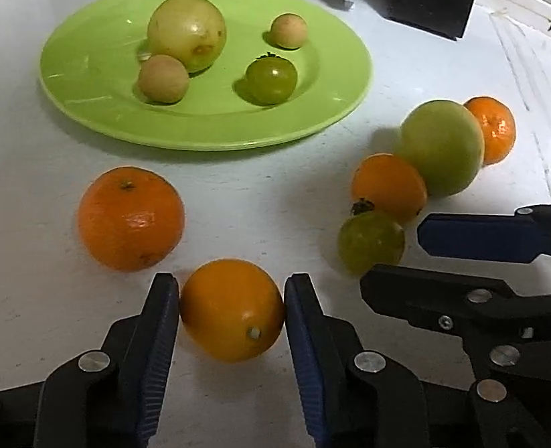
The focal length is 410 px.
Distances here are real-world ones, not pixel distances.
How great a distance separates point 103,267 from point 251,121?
0.340ft

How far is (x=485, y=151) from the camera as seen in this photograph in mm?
216

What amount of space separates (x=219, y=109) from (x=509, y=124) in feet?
0.570

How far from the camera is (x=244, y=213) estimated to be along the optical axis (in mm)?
189

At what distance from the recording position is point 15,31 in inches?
10.74

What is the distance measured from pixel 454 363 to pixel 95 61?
0.866ft

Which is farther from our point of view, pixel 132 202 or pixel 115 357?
pixel 132 202

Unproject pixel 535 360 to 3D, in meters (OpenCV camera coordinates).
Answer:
(0.058, 0.031, 0.074)

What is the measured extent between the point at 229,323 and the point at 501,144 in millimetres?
192

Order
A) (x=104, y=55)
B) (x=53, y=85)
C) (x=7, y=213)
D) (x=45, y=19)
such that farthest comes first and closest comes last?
1. (x=45, y=19)
2. (x=104, y=55)
3. (x=53, y=85)
4. (x=7, y=213)

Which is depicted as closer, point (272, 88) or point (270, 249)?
point (270, 249)

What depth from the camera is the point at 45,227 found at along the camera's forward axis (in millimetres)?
167

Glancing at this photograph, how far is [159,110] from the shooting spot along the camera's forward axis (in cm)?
21.6

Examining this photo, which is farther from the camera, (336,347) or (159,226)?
(159,226)

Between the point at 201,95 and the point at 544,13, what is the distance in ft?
1.696

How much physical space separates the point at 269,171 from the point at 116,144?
0.082 meters

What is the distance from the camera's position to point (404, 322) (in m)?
0.165

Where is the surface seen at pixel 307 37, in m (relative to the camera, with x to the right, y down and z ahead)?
(0.025, -0.133, 0.275)

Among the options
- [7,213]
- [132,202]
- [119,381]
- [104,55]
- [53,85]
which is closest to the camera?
[119,381]

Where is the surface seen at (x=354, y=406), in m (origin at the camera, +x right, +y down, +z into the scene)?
(0.016, 0.036, 0.075)

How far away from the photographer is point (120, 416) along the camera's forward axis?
0.068 meters

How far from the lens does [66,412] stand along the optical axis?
6.2cm

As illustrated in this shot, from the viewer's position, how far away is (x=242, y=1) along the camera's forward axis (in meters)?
0.308
